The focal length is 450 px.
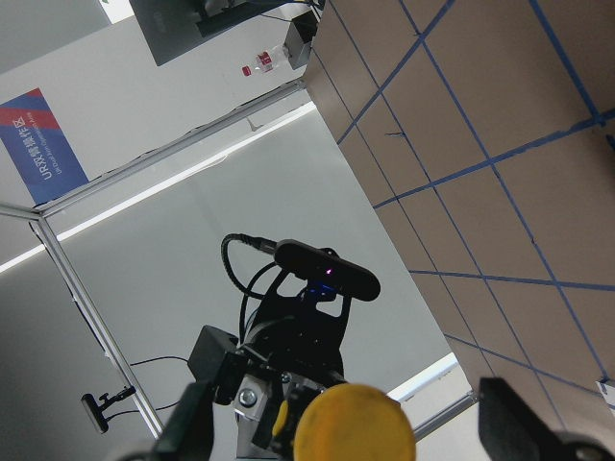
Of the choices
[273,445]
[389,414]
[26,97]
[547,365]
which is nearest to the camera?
[389,414]

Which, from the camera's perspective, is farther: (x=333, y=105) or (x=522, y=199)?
(x=333, y=105)

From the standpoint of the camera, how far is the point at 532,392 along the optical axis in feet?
3.522

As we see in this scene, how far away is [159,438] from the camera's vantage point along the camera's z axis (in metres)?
0.112

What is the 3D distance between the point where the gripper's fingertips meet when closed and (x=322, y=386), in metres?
0.112

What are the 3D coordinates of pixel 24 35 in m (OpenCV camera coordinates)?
(-1.587, -1.091, 2.470)

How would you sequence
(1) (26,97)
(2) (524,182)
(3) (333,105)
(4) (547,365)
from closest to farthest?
(2) (524,182), (4) (547,365), (3) (333,105), (1) (26,97)

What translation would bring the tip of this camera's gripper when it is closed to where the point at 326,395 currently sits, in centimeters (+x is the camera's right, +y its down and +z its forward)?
(-0.6, -0.3, -1.1)

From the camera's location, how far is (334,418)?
143 mm

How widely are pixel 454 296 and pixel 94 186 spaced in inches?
44.13

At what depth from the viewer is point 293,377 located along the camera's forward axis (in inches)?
10.33

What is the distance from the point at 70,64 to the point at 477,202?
2443 mm

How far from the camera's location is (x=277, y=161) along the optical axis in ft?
8.355

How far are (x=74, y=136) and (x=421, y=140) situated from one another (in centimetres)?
216.9

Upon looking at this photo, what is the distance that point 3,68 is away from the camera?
2.452 meters

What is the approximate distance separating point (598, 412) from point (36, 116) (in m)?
2.754

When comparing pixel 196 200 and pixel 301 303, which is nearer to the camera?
pixel 301 303

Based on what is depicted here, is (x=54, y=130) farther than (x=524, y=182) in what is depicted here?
Yes

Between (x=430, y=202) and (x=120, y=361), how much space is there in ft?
3.271

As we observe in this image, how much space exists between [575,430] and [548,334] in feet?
0.903

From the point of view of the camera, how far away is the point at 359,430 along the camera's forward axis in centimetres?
14.2

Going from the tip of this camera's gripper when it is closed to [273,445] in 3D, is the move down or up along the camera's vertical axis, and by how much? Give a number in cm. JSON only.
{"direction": "down", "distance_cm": 4.1}

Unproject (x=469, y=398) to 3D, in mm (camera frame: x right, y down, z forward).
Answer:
(558, 585, 1557)

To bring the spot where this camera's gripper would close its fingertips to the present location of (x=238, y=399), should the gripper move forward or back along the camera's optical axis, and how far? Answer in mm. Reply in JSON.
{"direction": "forward", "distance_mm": 69}

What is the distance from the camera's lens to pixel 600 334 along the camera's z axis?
0.727 m

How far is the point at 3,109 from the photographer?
240.8cm

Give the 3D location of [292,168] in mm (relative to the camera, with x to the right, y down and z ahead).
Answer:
(-96, -355, 2556)
